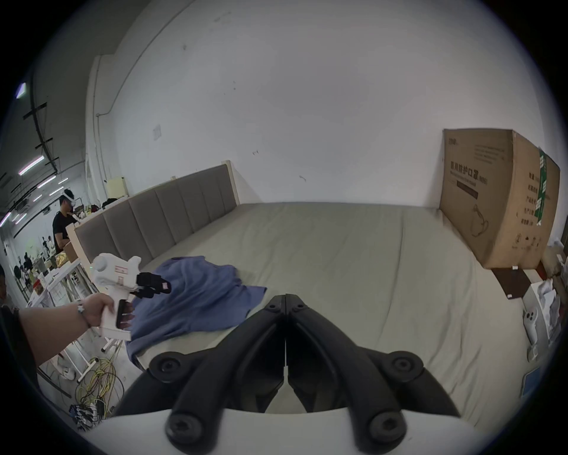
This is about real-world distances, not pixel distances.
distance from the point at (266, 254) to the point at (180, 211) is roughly 636 millimeters
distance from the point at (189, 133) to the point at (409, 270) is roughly 1866 millimeters
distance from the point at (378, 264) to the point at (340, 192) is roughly 648 millimeters
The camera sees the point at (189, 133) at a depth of 1281 millimeters.
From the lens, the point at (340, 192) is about 1025 millimeters away.
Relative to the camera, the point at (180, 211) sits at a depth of 881 millimeters.
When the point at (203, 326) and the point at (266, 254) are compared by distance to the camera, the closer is the point at (203, 326).
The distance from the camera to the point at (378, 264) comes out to 480 millimeters.
